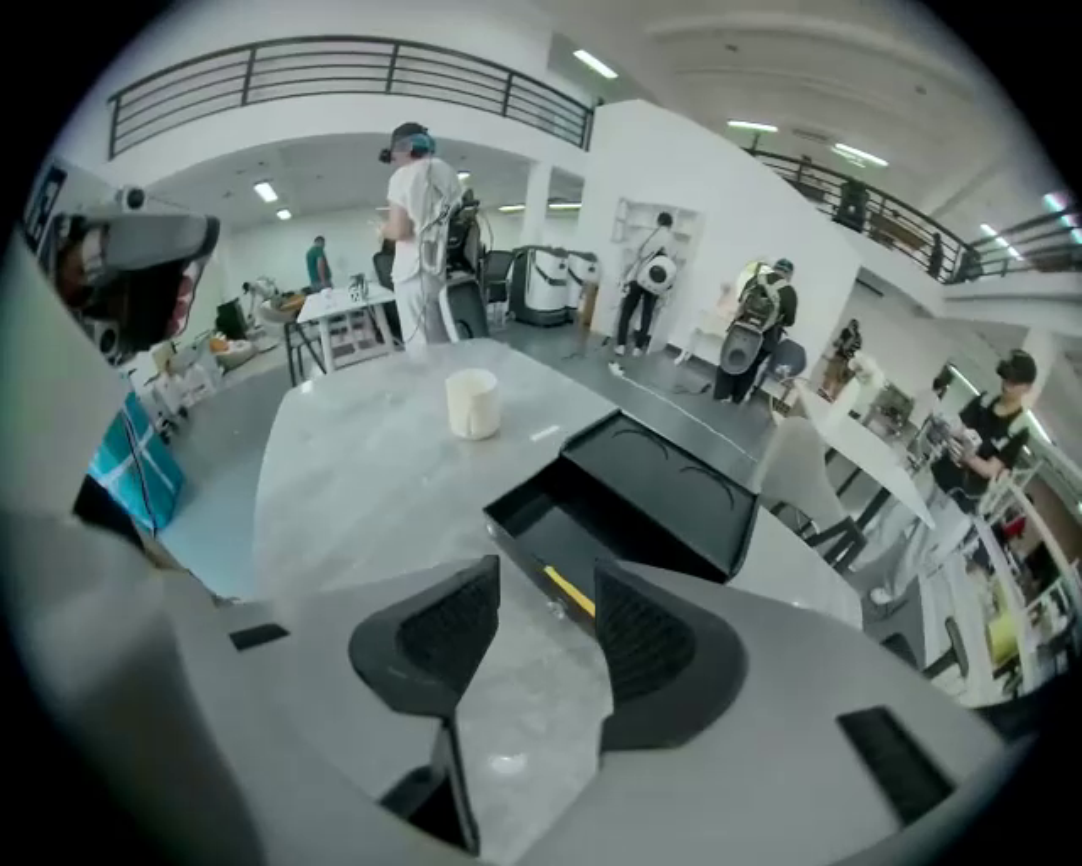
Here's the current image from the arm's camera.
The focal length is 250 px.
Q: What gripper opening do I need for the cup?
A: About 8.4 cm.
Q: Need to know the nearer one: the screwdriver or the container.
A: The screwdriver.
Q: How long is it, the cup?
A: About 11.9 cm.
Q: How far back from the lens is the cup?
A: About 38.1 cm.
